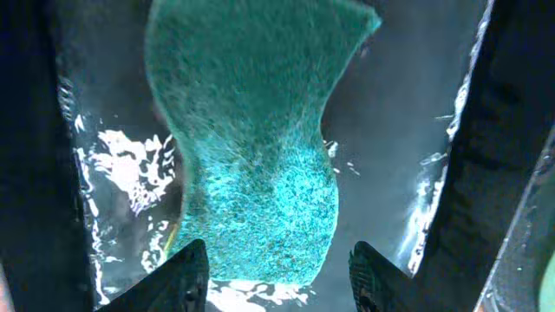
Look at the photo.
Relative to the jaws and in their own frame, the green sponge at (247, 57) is 0.01 m left, 0.06 m up and 0.04 m forward.
